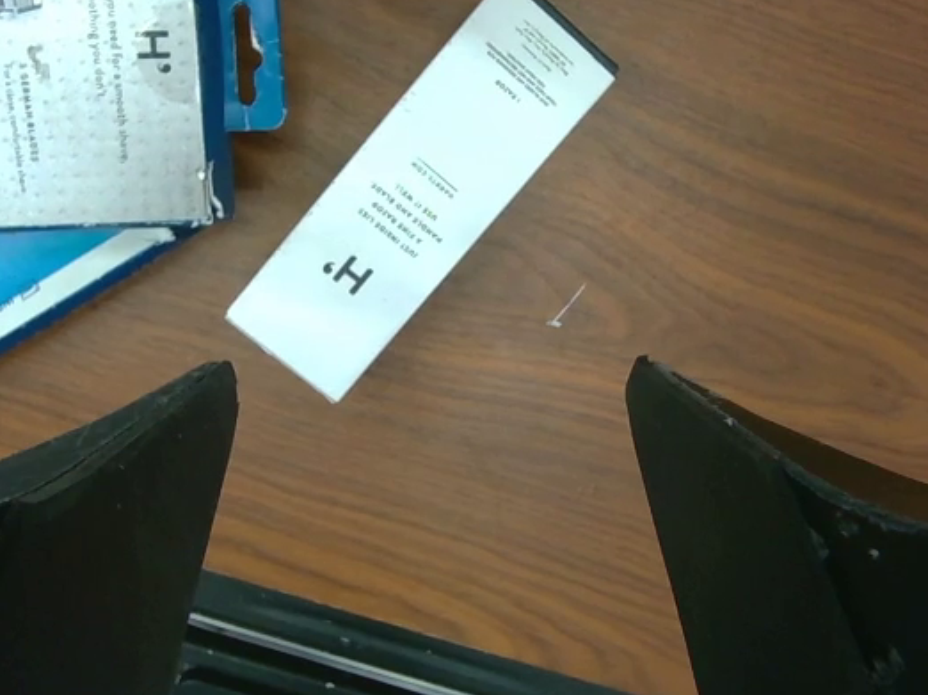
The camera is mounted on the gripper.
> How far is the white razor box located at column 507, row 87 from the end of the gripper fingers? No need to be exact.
0.15 metres
